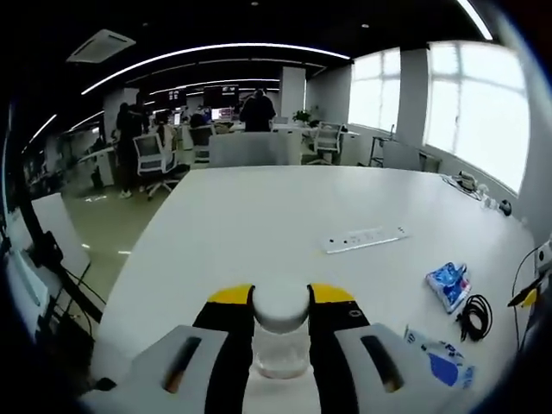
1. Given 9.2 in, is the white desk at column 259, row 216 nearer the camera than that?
No.
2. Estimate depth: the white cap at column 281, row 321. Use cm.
Depth: 8.3 cm.
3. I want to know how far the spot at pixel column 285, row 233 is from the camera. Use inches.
It's about 16.5 in away.
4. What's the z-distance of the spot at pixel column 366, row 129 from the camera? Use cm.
330.0 cm, roughly.
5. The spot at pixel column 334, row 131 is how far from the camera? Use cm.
299.9 cm.
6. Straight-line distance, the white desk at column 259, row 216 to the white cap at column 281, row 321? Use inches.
The distance is about 15.7 in.
